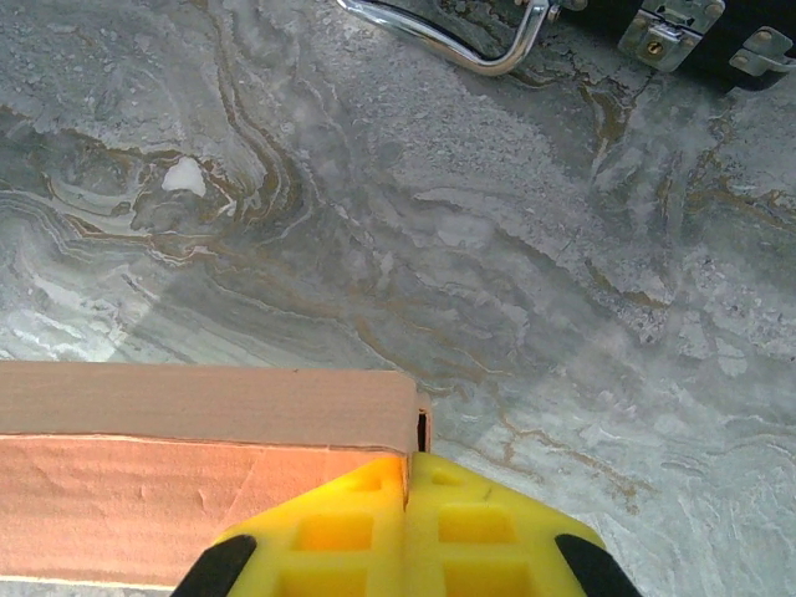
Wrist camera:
Relative to my fingers, the paper box located at (x=187, y=485) is on my left.
From where the picture was taken, the paper box located at (x=187, y=485) is about 10.7 centimetres away.
